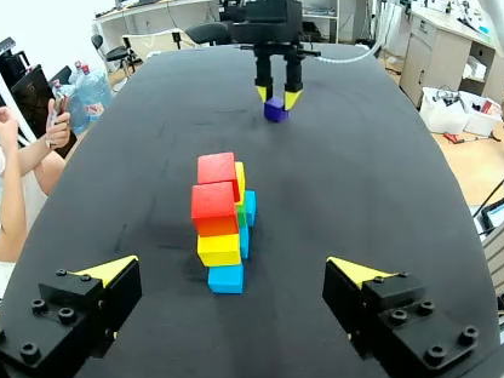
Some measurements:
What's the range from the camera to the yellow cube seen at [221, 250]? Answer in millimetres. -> 185 mm
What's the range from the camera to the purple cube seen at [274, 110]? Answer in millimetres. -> 415 mm
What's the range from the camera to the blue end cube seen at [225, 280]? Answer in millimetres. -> 223 mm
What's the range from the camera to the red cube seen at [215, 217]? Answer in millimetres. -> 176 mm
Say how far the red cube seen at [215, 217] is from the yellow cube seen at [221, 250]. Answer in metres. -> 0.029 m
